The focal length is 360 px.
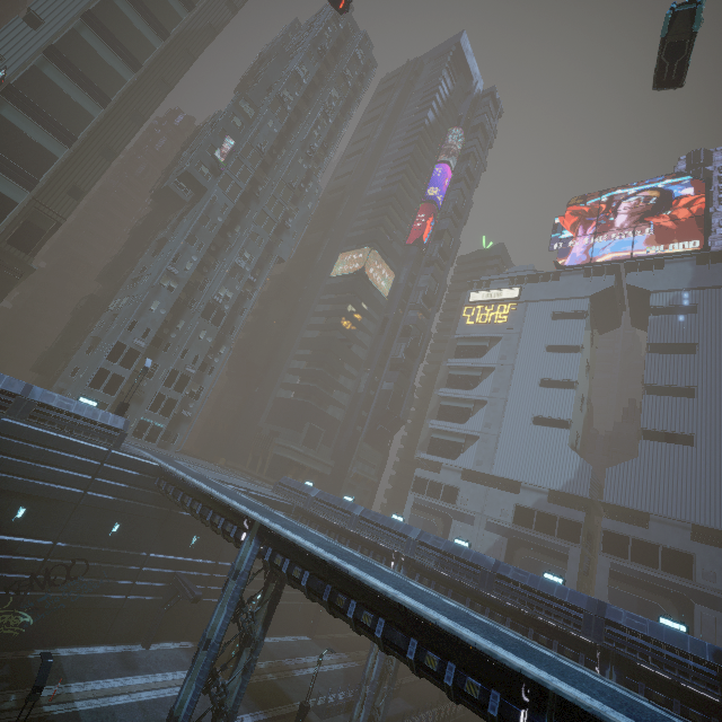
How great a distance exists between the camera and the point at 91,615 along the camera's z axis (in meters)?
24.1

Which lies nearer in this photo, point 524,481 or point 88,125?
point 88,125

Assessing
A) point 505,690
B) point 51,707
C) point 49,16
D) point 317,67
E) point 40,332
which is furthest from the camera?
point 40,332

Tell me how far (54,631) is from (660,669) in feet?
114

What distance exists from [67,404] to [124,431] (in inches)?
153

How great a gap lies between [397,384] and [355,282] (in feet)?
64.9

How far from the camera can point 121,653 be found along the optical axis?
24516 millimetres

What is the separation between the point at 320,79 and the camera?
57.8 metres

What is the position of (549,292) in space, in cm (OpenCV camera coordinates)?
(3183, -1150, 6081)

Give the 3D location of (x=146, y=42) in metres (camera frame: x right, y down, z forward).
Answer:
(-24.00, -35.59, 40.31)

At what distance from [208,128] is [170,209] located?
12375 mm

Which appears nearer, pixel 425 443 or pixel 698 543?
pixel 698 543

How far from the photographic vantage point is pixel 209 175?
4488cm

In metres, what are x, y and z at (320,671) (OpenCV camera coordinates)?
(-3.55, 27.58, 32.03)

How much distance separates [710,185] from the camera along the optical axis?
53625 mm

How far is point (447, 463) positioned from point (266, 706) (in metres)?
38.1

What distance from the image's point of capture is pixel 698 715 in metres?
17.0

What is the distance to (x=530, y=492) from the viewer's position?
158 ft

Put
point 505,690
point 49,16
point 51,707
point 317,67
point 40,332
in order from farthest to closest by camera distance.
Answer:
point 40,332 > point 317,67 > point 49,16 > point 51,707 > point 505,690

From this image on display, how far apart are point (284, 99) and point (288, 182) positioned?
431 inches

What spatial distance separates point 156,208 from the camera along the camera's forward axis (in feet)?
173

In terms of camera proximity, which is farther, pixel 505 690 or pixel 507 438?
pixel 507 438

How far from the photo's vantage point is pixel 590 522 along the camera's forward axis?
153 ft
